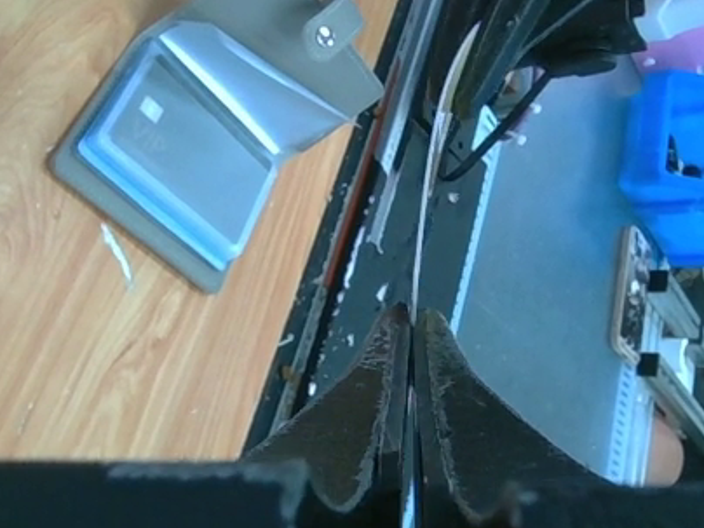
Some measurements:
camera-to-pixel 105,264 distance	34.8 cm
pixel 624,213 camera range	85.4 cm
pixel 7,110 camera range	31.5 cm
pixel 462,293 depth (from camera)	57.3 cm
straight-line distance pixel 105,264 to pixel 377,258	19.8 cm
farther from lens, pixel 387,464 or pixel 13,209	pixel 13,209
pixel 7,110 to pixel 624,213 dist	70.7 cm
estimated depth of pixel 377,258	49.9 cm
